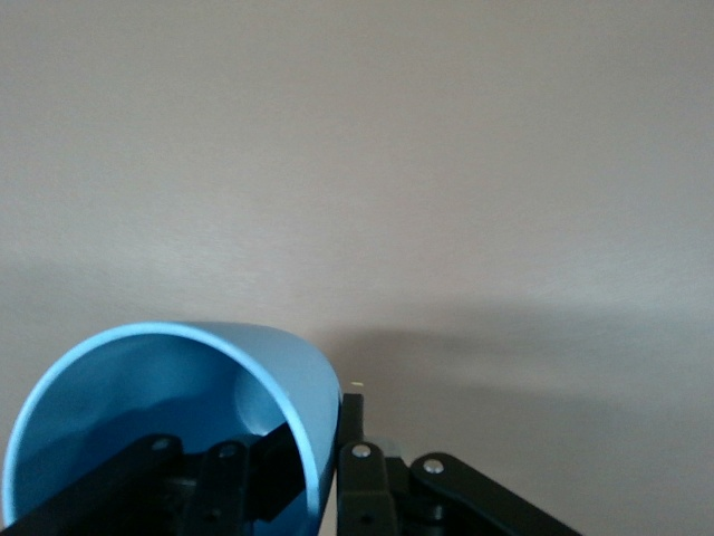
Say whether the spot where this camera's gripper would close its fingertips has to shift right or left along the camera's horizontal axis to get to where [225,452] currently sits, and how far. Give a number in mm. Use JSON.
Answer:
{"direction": "left", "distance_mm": 24}

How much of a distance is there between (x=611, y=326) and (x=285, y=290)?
208 millimetres

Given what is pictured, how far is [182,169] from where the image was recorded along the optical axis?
0.932 ft

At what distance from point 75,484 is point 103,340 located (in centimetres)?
3.6

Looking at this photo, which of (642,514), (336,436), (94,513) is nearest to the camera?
(94,513)

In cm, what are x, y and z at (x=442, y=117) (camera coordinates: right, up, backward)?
(5.3, 10.1, -28.0)

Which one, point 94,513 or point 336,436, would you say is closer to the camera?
point 94,513

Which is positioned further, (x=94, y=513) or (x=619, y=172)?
(x=619, y=172)

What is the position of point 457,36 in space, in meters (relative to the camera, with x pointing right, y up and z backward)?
(0.064, 0.156, -0.283)

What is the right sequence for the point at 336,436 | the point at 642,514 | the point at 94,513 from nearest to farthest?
the point at 94,513, the point at 336,436, the point at 642,514

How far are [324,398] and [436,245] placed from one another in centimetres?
16.3

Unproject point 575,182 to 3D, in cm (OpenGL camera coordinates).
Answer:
(13.7, 5.8, -27.5)

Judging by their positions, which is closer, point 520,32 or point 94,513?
point 94,513

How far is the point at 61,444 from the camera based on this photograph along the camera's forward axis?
120 mm

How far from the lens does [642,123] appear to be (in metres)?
0.28

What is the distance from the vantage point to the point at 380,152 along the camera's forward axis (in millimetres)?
280

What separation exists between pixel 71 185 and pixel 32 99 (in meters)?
0.07

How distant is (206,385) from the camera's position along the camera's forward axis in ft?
0.59

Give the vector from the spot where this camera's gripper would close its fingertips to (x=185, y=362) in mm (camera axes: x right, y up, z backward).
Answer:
(-57, 28, -1)

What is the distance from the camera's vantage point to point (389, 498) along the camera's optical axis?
9.4 centimetres

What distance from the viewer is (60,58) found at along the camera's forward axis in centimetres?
29.1

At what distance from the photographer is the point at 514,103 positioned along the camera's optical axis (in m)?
0.28

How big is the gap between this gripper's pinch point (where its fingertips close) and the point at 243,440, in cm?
5.0

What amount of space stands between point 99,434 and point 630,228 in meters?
0.30

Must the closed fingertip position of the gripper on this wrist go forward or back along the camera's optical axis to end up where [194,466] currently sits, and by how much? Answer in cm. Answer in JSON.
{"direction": "back", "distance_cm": 5.4}

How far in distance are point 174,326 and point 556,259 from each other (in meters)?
0.23

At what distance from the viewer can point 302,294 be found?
0.909ft
